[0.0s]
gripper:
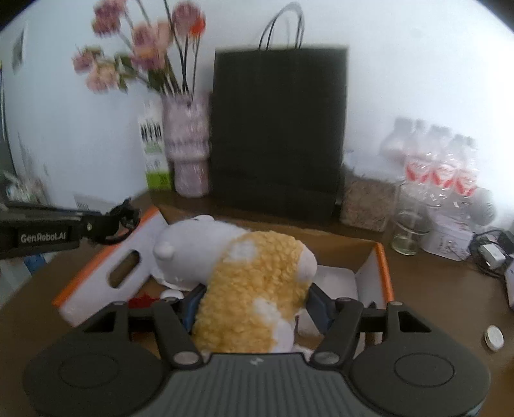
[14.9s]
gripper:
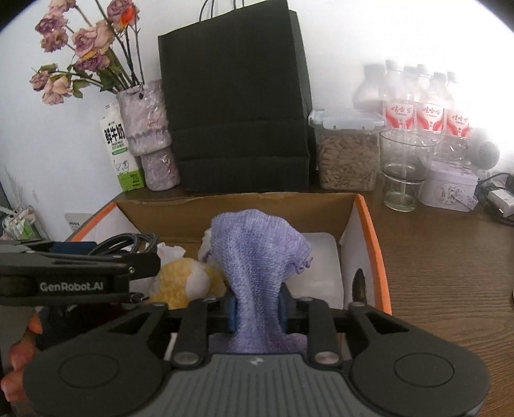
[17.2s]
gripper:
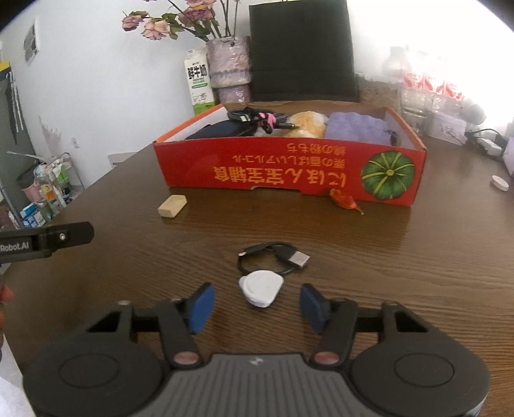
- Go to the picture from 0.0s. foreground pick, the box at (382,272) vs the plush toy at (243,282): the plush toy
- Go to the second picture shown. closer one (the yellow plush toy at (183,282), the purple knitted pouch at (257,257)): the purple knitted pouch
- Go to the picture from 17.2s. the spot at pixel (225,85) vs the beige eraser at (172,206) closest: the beige eraser at (172,206)
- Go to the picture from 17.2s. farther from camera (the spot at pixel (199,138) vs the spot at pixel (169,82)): the spot at pixel (169,82)
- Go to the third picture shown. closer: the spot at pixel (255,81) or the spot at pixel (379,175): the spot at pixel (379,175)
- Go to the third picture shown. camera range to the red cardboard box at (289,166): 253 mm
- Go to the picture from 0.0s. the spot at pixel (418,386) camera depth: 38 mm
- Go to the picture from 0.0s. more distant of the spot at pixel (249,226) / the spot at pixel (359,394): the spot at pixel (249,226)
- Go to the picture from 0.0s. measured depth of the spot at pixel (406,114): 380 mm
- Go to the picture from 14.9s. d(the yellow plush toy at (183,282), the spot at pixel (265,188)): 285 mm
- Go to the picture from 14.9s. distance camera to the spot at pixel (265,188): 418 mm
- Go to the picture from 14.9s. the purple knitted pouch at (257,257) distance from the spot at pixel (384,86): 400 mm
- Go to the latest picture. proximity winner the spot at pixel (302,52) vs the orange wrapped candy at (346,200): the orange wrapped candy at (346,200)
